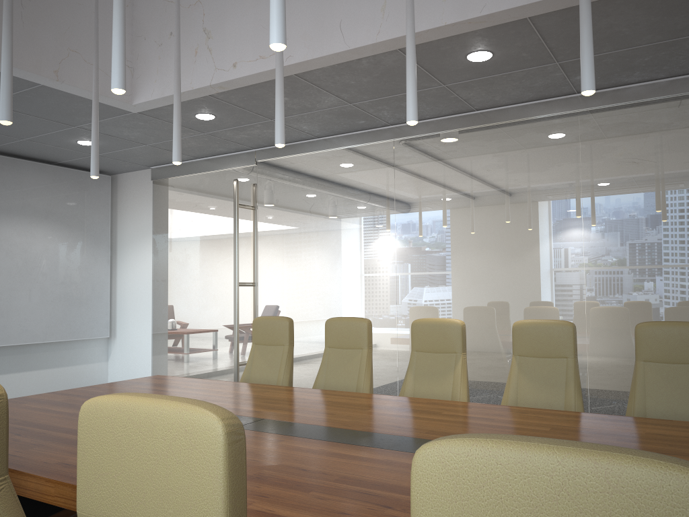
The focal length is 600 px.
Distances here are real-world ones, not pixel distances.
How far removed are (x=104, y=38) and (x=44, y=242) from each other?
3685 mm

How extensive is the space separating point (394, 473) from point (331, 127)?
5.08 m

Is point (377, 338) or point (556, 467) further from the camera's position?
point (377, 338)

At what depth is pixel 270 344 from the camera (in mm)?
5384

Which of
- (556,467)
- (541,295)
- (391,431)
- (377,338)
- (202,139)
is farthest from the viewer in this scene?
(202,139)

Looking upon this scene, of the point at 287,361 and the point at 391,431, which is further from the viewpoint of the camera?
the point at 287,361

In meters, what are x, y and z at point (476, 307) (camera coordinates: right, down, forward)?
(1.38, 0.51, 6.24)

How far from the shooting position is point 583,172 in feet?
18.9

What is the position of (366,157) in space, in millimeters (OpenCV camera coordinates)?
(257, -1180, 7002)

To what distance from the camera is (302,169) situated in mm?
7469

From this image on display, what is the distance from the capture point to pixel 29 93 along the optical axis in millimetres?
5580

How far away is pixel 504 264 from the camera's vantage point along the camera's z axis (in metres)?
6.11

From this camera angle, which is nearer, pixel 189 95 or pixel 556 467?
pixel 556 467

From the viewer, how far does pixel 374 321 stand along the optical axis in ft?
22.5

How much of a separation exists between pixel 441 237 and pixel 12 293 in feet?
18.4

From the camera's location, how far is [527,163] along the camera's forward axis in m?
6.03

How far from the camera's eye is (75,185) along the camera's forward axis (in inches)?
341

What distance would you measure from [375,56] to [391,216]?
2.32m

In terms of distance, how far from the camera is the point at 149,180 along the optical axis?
8.96 metres

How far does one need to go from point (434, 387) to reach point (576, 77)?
3050 mm

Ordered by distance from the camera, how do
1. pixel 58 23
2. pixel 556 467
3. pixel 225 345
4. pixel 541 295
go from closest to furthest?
pixel 556 467, pixel 58 23, pixel 541 295, pixel 225 345

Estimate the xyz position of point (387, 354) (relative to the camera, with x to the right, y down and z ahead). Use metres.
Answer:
(0.48, 1.08, 6.75)

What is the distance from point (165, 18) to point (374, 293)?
3.59 meters
